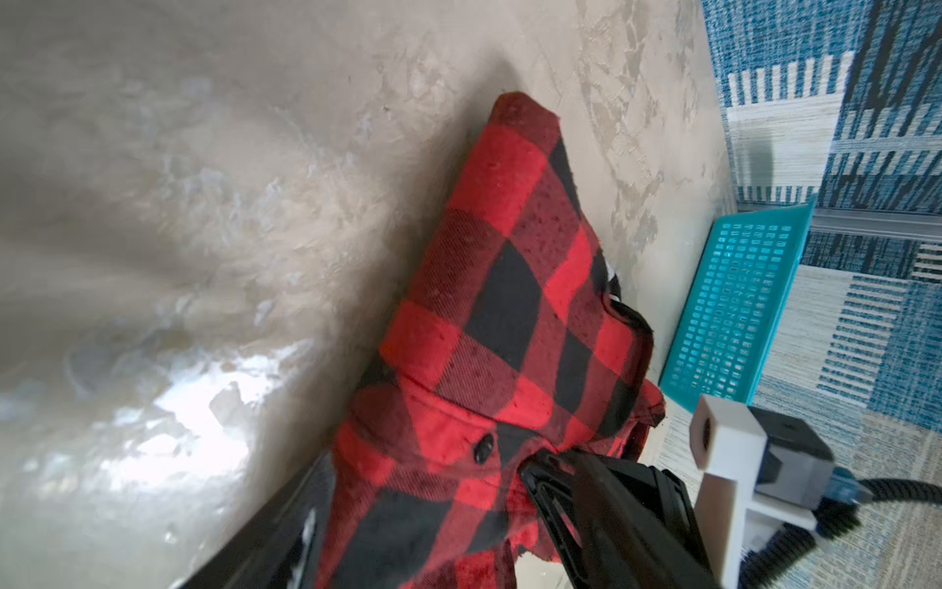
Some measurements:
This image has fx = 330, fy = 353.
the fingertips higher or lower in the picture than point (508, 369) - lower
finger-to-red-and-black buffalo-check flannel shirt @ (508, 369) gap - 6.6 cm
